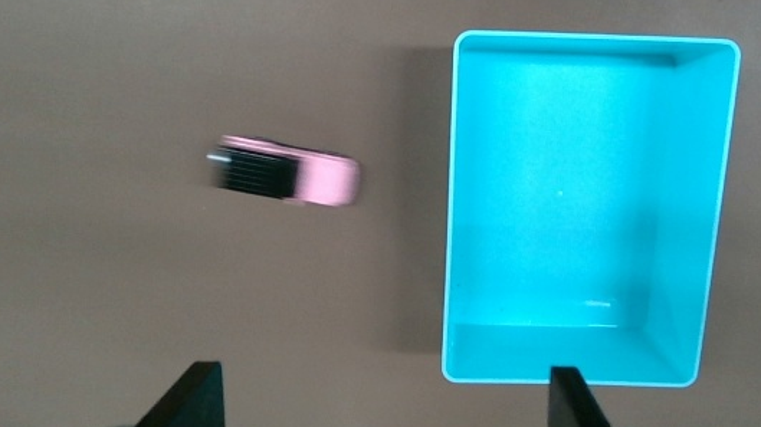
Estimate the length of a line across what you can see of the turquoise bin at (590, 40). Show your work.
Physical span ≈ 25.4 cm
Opposite edges: (447, 205), (719, 215)
Apparent span = √((719 - 447)² + (215 - 205)²) = 272 px
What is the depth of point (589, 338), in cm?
57.7
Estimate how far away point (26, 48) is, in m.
0.551
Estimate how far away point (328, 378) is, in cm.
61.9
